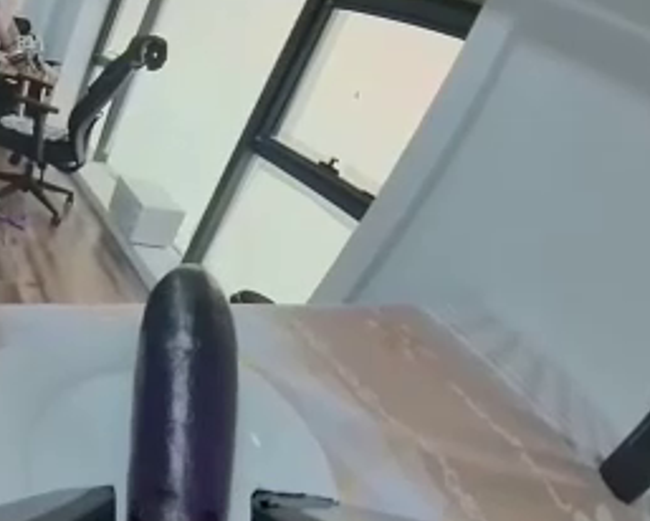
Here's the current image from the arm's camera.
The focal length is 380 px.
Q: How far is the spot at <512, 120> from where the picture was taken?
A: approximately 110.1 centimeters
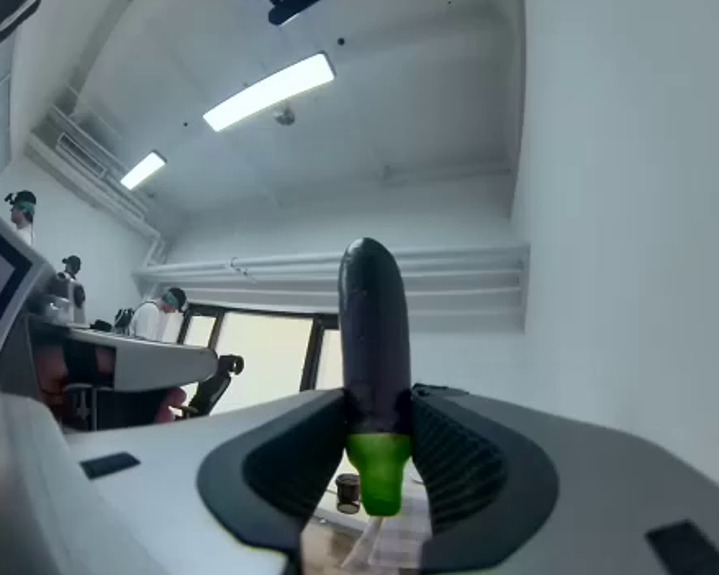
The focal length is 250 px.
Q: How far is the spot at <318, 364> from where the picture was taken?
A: approximately 256.9 centimeters
